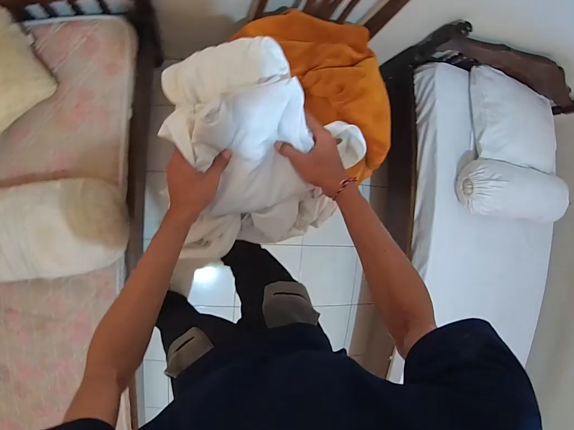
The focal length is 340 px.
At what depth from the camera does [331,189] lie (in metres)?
0.559

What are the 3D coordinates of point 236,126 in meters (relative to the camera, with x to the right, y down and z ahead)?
(-0.075, -0.137, 0.510)

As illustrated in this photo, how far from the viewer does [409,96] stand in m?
1.230

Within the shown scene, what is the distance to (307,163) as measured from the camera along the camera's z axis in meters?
0.547

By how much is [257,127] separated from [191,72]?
0.472 ft

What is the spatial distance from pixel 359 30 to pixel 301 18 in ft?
0.616

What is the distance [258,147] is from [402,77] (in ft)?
3.240

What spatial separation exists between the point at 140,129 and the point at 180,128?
0.596 meters

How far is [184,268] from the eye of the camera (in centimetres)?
145.1

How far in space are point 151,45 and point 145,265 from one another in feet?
2.848

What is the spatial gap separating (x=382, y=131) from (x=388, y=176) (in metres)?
0.367

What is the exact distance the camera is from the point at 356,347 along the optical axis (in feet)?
5.471

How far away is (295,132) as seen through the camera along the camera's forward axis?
0.529 meters

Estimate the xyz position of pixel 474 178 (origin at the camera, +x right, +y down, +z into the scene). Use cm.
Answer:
(66.3, -11.9, 104.8)

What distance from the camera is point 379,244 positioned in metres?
0.488

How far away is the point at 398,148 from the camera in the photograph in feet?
4.337

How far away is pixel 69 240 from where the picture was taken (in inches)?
29.06

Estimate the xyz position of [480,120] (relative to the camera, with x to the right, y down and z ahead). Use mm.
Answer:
(776, -351, 1133)
